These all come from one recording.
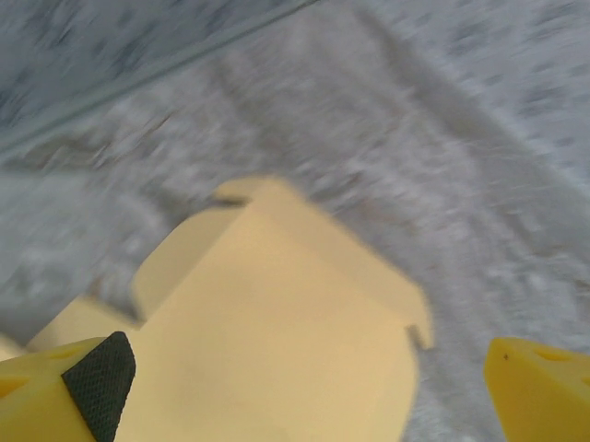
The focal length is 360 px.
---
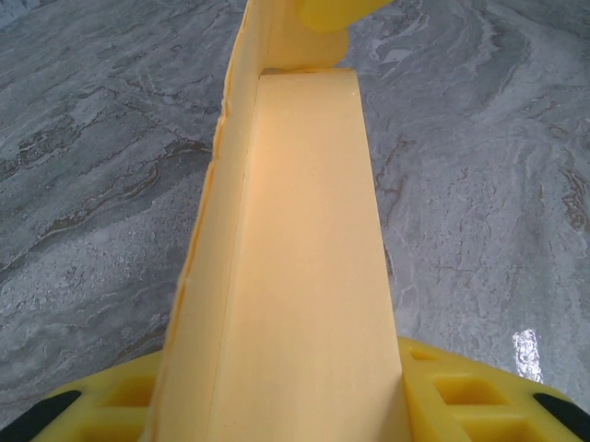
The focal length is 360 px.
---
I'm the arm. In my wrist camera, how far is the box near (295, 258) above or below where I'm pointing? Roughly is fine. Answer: In the wrist camera image, the vertical offset of the box near (295, 258) from the gripper's pointing line is 1 in up.
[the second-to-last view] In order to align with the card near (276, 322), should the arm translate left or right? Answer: The side of the gripper that the card near (276, 322) is on is the left.
